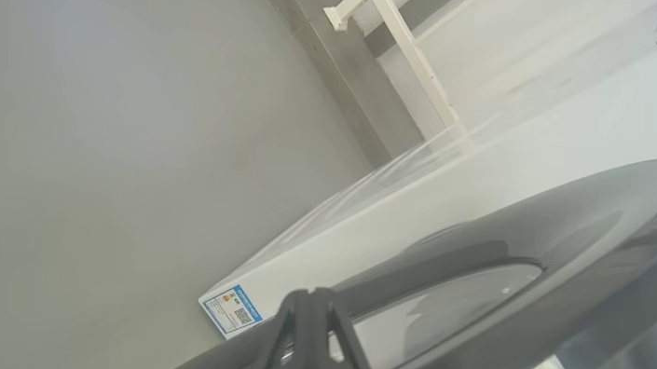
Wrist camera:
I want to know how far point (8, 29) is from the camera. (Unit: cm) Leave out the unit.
77.1
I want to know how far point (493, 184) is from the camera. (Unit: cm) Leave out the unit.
45.1
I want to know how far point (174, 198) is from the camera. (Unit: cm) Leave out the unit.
85.0
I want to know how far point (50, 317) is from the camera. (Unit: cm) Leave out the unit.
60.0
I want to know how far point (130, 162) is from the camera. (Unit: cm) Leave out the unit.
81.8
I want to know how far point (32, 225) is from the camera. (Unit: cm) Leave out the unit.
64.5
